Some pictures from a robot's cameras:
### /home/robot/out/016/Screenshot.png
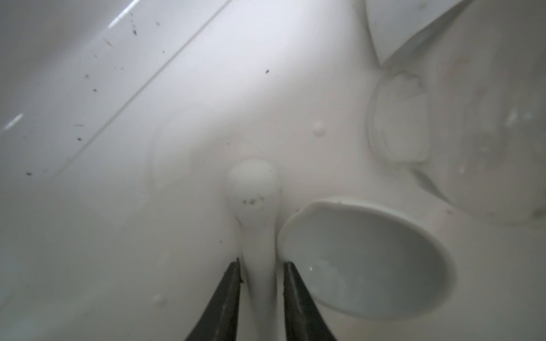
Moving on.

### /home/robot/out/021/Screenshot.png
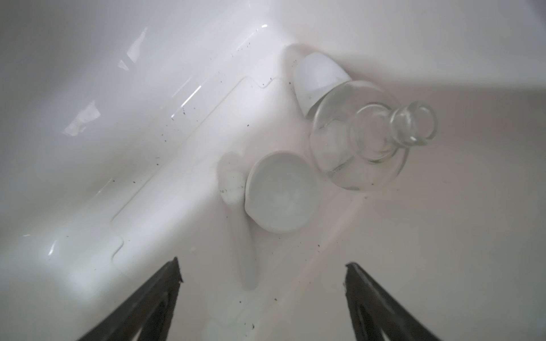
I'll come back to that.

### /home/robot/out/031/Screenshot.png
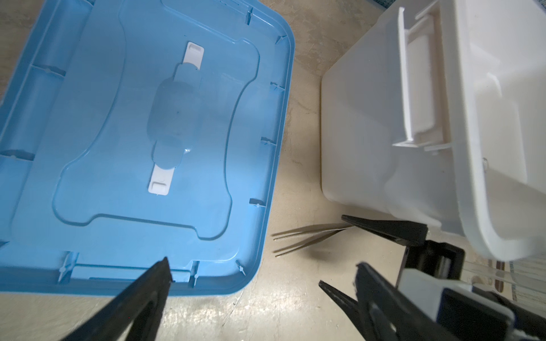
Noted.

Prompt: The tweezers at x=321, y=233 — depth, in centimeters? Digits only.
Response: 27.7

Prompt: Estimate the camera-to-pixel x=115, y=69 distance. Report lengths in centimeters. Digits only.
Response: 19.3

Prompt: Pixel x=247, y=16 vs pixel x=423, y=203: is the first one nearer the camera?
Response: no

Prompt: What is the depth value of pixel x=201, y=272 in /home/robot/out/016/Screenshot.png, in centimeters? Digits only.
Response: 9.5

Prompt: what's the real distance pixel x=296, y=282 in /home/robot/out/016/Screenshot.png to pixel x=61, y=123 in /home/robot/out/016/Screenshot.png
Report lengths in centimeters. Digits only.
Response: 11.0

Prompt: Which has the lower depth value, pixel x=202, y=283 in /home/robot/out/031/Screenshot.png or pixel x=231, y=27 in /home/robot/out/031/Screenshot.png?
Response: pixel x=202, y=283 in /home/robot/out/031/Screenshot.png

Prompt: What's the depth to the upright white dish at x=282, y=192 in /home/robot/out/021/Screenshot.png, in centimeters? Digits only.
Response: 15.8

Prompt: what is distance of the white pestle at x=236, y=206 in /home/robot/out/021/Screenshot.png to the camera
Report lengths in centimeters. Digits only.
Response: 16.1

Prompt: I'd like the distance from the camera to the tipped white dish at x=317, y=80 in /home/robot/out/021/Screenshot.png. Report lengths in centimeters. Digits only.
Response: 14.6

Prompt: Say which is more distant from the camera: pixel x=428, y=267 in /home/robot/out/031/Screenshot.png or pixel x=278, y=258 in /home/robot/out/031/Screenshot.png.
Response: pixel x=278, y=258 in /home/robot/out/031/Screenshot.png

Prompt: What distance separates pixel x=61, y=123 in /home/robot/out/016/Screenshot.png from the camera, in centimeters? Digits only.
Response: 7.5

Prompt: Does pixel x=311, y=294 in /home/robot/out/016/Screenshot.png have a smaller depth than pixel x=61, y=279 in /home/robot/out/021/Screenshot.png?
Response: yes

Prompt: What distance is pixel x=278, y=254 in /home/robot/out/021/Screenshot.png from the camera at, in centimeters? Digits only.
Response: 18.4

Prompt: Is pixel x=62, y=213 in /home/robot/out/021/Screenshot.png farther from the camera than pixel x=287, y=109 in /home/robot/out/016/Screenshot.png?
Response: yes

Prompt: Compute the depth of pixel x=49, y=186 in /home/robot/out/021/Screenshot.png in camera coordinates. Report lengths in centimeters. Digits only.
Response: 15.0

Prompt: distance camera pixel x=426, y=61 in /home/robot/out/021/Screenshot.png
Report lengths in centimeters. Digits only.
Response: 11.0

